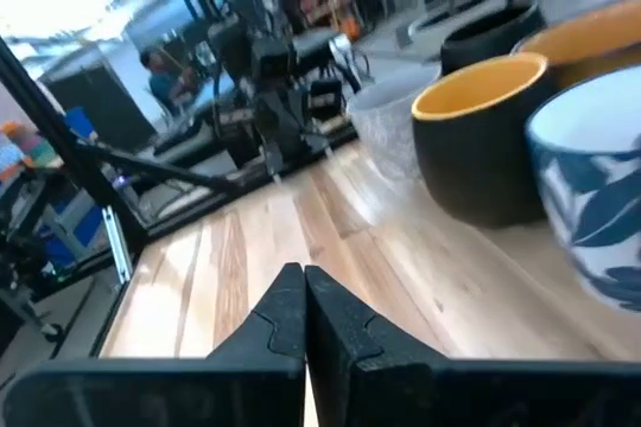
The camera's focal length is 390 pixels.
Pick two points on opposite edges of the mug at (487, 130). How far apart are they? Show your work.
Actual span: about 13.2 cm
Endpoints: (478, 63), (501, 225)
Span in the image = sqrt((501 - 478)^2 + (225 - 63)^2) = 164 px
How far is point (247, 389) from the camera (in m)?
0.04
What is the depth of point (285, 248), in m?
0.53
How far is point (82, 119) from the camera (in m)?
3.09
